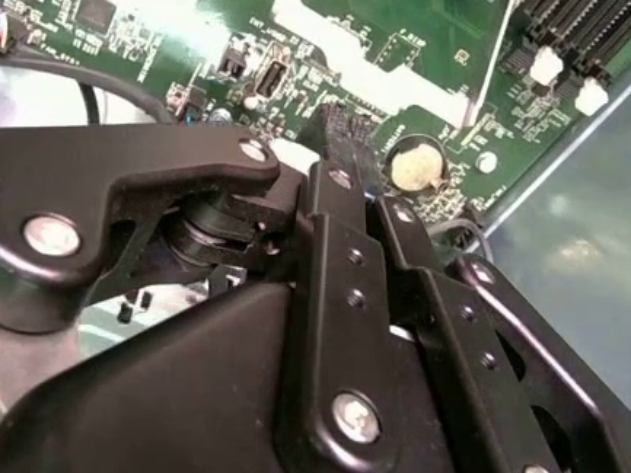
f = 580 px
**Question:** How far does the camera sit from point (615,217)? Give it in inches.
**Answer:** That's 7.3 inches.

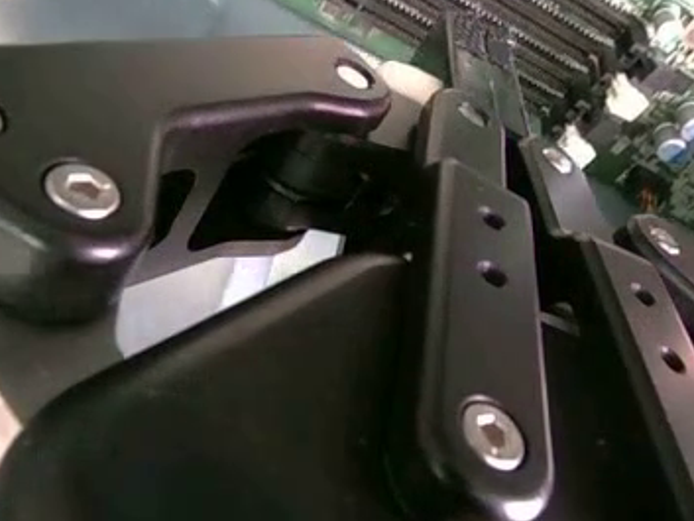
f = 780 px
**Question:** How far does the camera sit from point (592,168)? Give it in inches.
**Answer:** That's 9.1 inches.

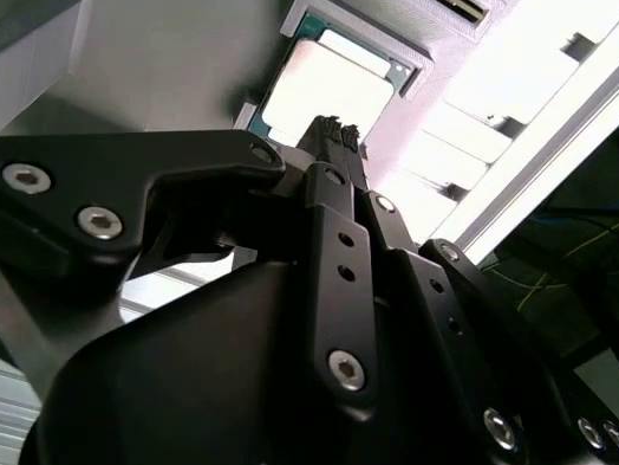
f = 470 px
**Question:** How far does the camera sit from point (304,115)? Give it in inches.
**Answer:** That's 7.4 inches.

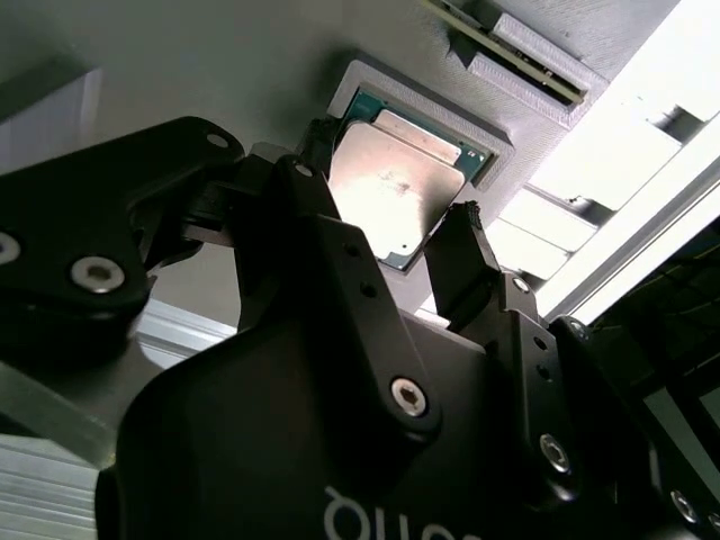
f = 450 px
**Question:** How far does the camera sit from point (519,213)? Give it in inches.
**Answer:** That's 6.9 inches.

